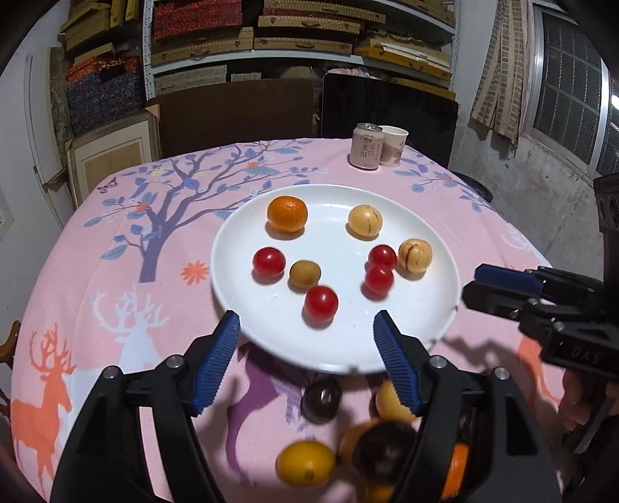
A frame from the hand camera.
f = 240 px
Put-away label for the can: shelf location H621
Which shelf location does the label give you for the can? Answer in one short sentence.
The label gives shelf location H621.
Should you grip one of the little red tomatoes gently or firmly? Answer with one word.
Gently
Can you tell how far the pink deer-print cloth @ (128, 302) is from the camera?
Approx. 7.9 inches.
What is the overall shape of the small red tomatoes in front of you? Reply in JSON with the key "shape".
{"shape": "round"}
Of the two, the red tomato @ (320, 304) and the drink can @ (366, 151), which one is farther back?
The drink can.
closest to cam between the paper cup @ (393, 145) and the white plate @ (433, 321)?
The white plate.
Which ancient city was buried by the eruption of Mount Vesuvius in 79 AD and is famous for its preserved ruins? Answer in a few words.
Pompeii, in Italy
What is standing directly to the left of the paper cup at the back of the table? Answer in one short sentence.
It is a drink can.
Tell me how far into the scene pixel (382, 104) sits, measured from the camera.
Approx. 43.2 inches.
